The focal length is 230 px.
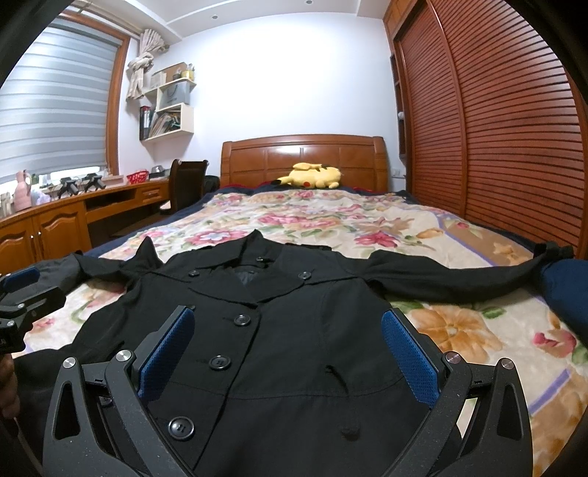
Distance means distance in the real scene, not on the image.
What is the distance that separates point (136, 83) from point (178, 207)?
1.42 metres

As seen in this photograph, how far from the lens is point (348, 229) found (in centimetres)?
76.3

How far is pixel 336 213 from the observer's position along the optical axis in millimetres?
1088

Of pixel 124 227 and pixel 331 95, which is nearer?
pixel 124 227

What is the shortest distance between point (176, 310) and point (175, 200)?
1.42 meters

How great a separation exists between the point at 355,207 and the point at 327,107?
117.7cm

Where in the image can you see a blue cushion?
[565, 289]

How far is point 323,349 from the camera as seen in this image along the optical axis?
22.0cm

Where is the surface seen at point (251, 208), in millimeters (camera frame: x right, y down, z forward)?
(-205, -196, 1267)

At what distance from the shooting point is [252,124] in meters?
1.88

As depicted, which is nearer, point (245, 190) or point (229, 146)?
point (245, 190)

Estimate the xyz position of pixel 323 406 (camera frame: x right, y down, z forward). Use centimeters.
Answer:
(3.1, 14.0, 15.6)

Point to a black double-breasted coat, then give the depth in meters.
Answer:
(279, 330), 0.273 meters

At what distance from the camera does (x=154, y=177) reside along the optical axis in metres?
1.98

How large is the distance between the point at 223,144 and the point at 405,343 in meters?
2.19

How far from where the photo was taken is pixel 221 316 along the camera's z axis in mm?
308

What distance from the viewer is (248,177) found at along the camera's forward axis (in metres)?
1.90

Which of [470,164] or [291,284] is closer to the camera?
[291,284]

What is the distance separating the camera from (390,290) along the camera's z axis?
0.33 meters
